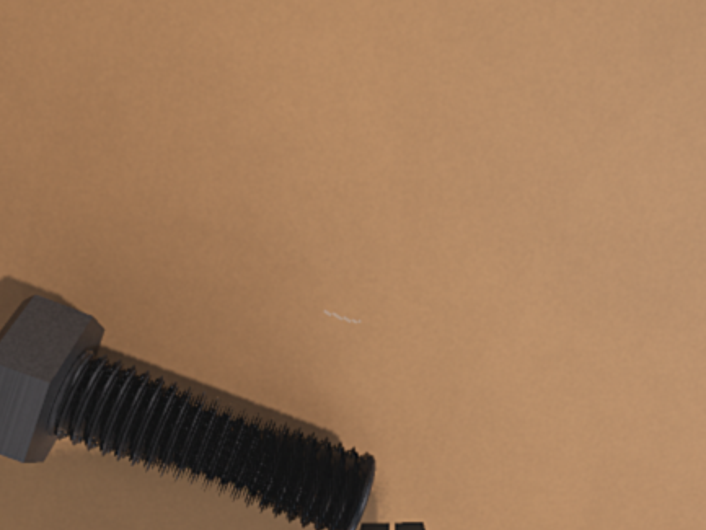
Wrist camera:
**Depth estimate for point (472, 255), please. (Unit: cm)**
Approx. 10.2 cm

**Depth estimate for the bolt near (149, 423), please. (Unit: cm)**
Approx. 9.5 cm

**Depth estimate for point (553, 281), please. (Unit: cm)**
Approx. 10.3 cm

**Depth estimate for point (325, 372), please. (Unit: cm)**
Approx. 10.7 cm

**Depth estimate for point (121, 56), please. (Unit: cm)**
Approx. 9.7 cm

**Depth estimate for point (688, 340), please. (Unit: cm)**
Approx. 10.4 cm

